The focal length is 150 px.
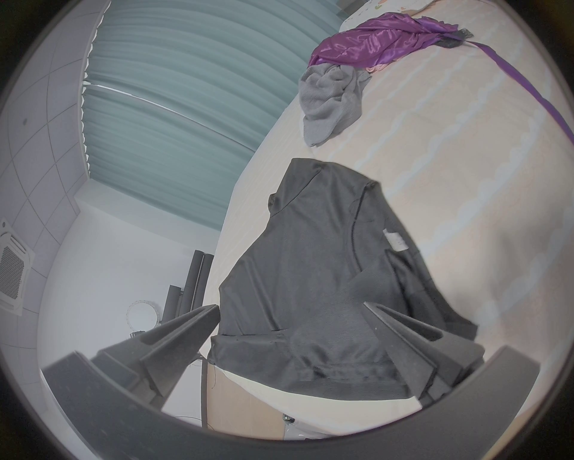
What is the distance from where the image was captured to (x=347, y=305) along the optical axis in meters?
0.15

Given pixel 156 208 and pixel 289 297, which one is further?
pixel 156 208

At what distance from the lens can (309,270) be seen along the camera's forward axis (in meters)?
0.22

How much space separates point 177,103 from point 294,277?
6.105ft

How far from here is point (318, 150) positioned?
0.33 metres

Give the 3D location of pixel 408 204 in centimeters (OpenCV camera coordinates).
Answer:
(12.9, -2.7, 13.6)

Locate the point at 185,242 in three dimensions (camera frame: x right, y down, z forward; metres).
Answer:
(-1.633, 0.195, 2.220)

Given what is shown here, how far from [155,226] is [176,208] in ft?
1.44

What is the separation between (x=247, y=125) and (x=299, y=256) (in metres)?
1.57

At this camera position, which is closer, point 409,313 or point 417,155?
point 409,313

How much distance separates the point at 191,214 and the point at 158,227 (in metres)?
0.57

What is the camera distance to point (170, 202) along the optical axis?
6.712ft

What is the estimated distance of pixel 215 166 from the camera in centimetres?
166.2

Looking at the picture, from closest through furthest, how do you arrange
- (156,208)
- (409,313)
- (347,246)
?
1. (409,313)
2. (347,246)
3. (156,208)

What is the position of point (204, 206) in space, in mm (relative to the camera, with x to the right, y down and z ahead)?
(-1267, -361, 2196)

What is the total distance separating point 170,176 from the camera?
5.591 ft

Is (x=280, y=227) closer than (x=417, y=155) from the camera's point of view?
No

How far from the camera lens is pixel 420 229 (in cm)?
12.0

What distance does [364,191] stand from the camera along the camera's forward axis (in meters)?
0.18

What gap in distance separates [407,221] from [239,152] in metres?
1.77

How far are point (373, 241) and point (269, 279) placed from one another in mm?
214

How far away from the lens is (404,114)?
0.517 ft

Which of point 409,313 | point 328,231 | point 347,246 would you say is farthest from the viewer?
point 328,231
